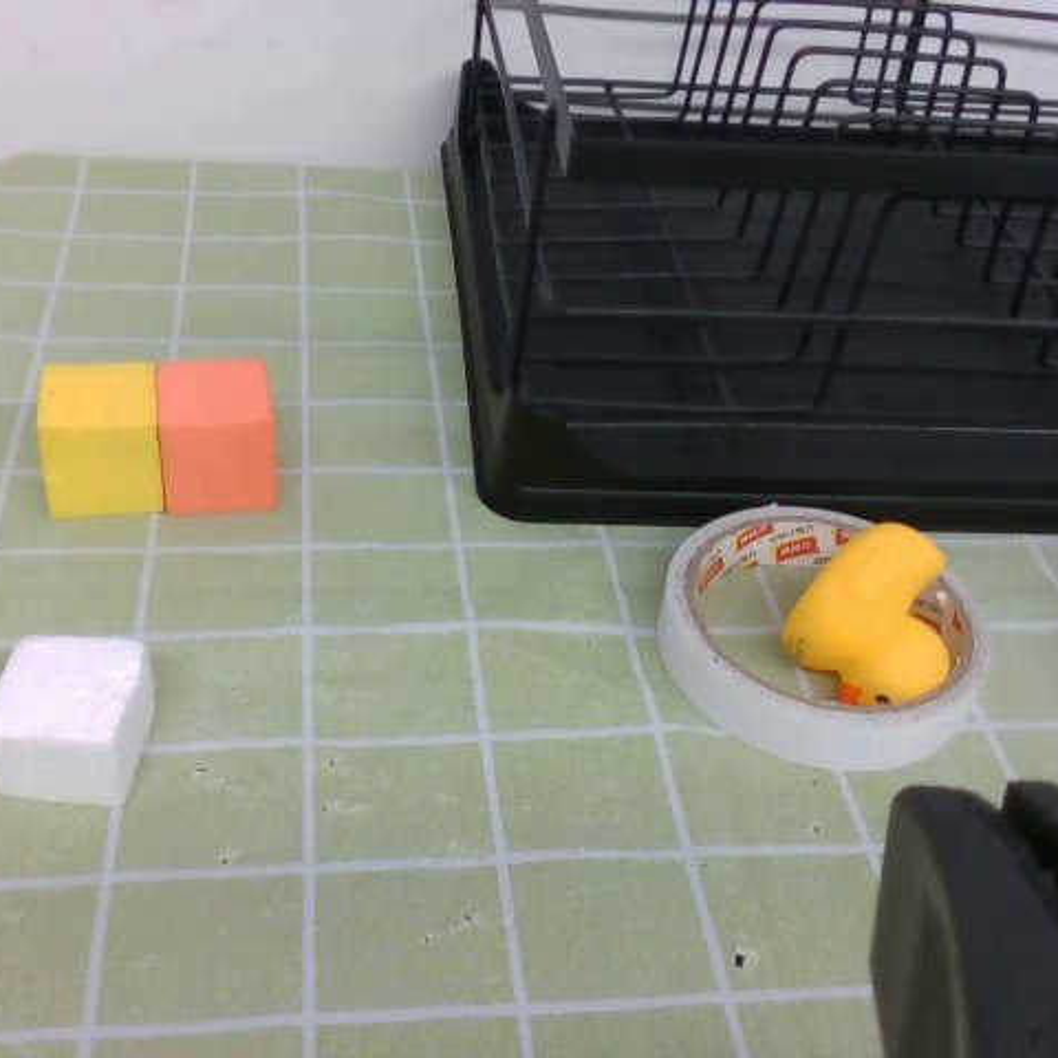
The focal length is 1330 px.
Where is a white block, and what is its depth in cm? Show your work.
Pixel: (71, 715)
Endpoints: (60, 801), (75, 638)
Apparent size = sqrt((75 - 60)^2 + (801 - 638)^2) = 164 px
True size ≈ 4.3 cm
Depth = focal length * true size / apparent size = 1330 * 4.3 / 164 = 34.9 cm
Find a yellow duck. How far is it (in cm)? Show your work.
Pixel: (869, 616)
Endpoints: (842, 683), (935, 544)
Apparent size = sqrt((935 - 842)^2 + (683 - 544)^2) = 167 px
True size ≈ 5.0 cm
Depth = focal length * true size / apparent size = 1330 * 5.0 / 167 = 39.8 cm
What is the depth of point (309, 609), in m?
0.42
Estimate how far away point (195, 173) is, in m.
0.68
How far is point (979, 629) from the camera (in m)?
0.39
